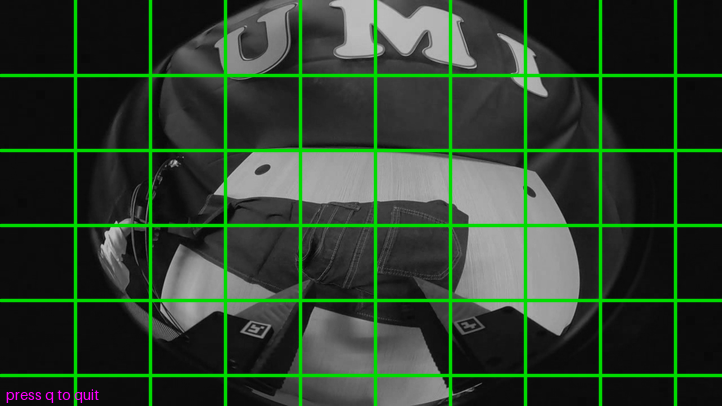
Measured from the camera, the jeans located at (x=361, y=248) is 261 mm away.
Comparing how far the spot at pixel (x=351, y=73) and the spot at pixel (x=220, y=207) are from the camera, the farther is the spot at pixel (x=220, y=207).
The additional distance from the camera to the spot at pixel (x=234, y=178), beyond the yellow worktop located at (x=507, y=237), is 193 mm.
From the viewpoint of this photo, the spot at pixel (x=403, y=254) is 250 mm away.
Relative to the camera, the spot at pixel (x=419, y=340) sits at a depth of 197 mm.
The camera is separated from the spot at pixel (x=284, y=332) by 68 mm.
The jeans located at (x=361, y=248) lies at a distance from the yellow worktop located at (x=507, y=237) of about 330 mm.
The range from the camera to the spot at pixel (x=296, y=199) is 410 mm.
